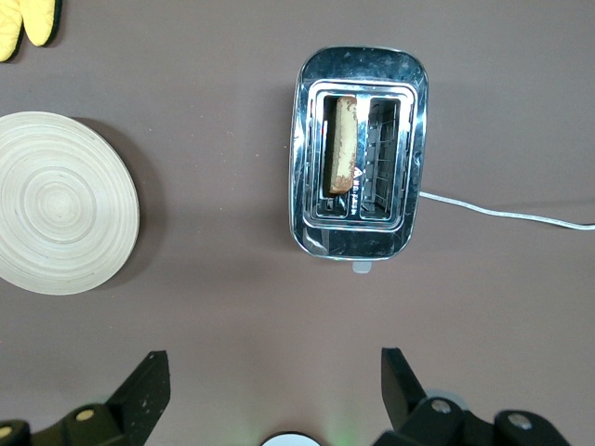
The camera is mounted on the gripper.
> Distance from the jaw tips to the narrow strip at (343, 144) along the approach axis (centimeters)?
22.4 cm
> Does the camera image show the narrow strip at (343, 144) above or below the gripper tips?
above
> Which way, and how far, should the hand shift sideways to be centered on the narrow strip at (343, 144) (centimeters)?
right: 5.8 cm
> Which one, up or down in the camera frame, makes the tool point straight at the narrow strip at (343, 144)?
up
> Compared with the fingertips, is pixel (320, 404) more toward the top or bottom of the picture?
bottom
